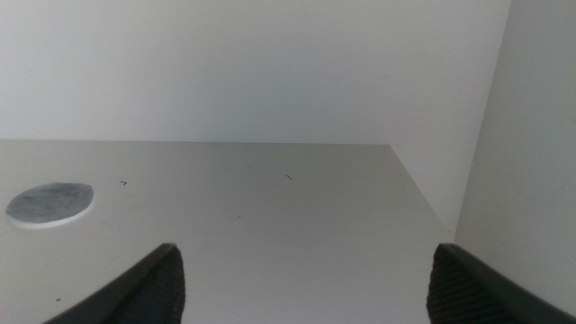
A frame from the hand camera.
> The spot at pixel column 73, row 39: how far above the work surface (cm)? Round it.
It's 16 centimetres up.
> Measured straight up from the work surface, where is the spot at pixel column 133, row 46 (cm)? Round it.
It's 15 centimetres up.
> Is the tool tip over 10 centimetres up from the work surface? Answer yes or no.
Yes.
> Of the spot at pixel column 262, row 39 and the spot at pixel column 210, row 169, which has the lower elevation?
The spot at pixel column 210, row 169 is lower.
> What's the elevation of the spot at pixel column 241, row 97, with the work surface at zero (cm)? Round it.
Its height is 7 centimetres.
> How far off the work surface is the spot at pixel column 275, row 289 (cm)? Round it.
Its height is 0 centimetres.
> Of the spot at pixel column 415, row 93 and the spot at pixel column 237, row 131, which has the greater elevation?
The spot at pixel column 415, row 93 is higher.
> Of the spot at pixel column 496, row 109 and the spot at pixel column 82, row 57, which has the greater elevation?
It's the spot at pixel column 82, row 57.
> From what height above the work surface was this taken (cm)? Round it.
The camera is at 26 centimetres.
